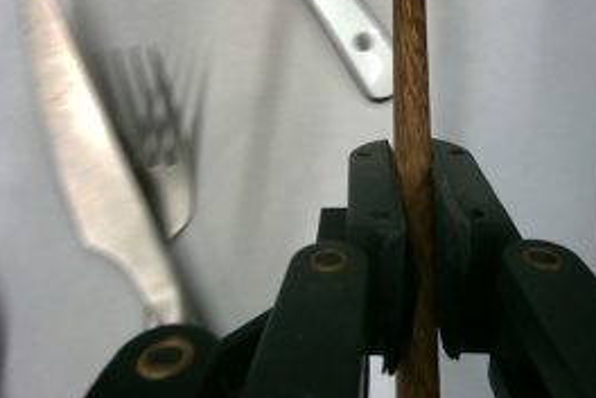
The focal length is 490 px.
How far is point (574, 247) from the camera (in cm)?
16.5
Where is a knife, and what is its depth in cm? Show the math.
Pixel: (111, 213)
Edge pixels: (55, 162), (115, 136)
Apparent span = sqrt((115 - 55)**2 + (162 - 136)**2) = 65 px
True span ~ 1.9 cm
Distance = focal length * true span / apparent span = 490 * 1.9 / 65 = 14.3 cm
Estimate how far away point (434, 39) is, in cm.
17.6
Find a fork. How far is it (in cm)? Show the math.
Pixel: (156, 130)
Edge pixels: (131, 48), (195, 198)
Apparent span = sqrt((195 - 131)**2 + (198 - 48)**2) = 163 px
True span ~ 5.9 cm
Distance = focal length * true span / apparent span = 490 * 5.9 / 163 = 17.7 cm
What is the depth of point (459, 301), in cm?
7.6
